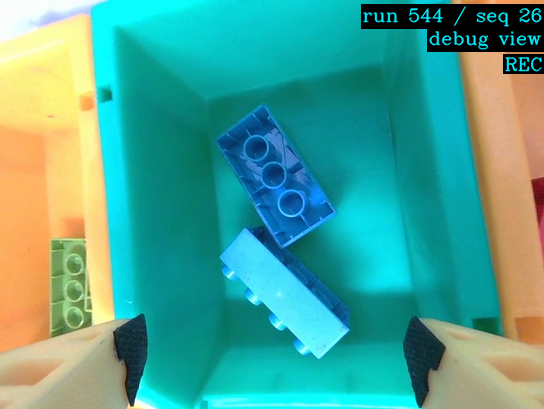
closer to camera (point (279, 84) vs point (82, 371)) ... point (82, 371)
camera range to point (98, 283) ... 12 centimeters
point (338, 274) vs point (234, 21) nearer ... point (234, 21)
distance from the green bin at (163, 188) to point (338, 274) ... 10 centimeters
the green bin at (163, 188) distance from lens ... 14 centimeters
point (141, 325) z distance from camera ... 9 centimeters
